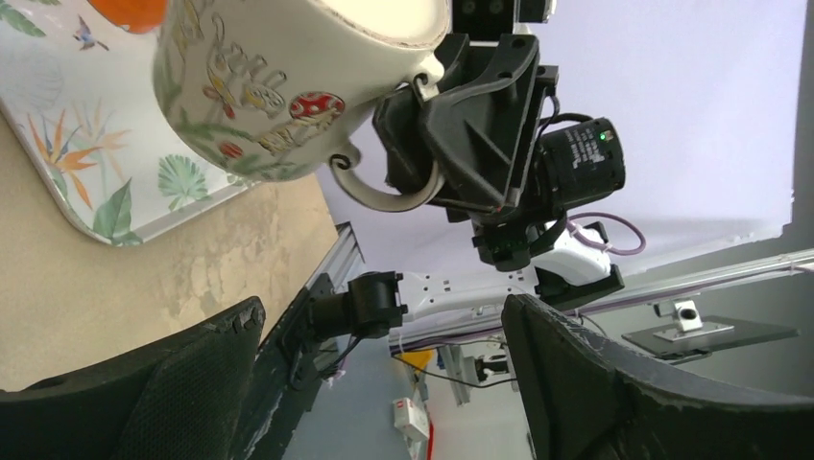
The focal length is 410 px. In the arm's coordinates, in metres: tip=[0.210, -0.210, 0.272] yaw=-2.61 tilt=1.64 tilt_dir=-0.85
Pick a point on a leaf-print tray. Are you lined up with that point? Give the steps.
Leaf-print tray: pixel (128, 179)
Going straight down, the gripper lands: left of the picture
Offset right in the picture ≈ -0.017 m (measured in the arm's xy plane; from this camera angle, the point appears right of the landing spot)
Offset up in the picture ≈ 0.218 m
Picture right, in the arm's axes = (cos(yaw), sin(yaw)) = (cos(-2.61), sin(-2.61)) = (-0.862, -0.507)
Picture up, in the arm's axes = (-sin(yaw), cos(yaw)) = (0.507, -0.862)
Move = offset right · picture right + offset up · picture up = -0.017 · (-0.862, -0.507) + 0.218 · (0.507, -0.862) = (0.125, -0.179) m
New position = tip + move = (0.210, -0.210) + (0.125, -0.179) = (0.335, -0.389) m
Distance to move = √(0.125² + (-0.179)²) = 0.218 m
Lined up (within 0.02 m)? 0.218 ≥ 0.02, so no
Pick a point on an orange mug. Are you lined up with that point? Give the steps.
Orange mug: pixel (145, 18)
Going straight down, the gripper lands: left of the picture
Offset right in the picture ≈ -0.123 m (measured in the arm's xy plane; from this camera angle, the point appears right of the landing spot)
Offset up in the picture ≈ 0.335 m
Picture right, in the arm's axes = (cos(yaw), sin(yaw)) = (cos(-2.61), sin(-2.61)) = (-0.862, -0.507)
Picture up, in the arm's axes = (-sin(yaw), cos(yaw)) = (0.507, -0.862)
Move = offset right · picture right + offset up · picture up = -0.123 · (-0.862, -0.507) + 0.335 · (0.507, -0.862) = (0.276, -0.226) m
New position = tip + move = (0.210, -0.210) + (0.276, -0.226) = (0.486, -0.436) m
Distance to move = √(0.276² + (-0.226)²) = 0.357 m
Lined up (within 0.02 m)? 0.357 ≥ 0.02, so no
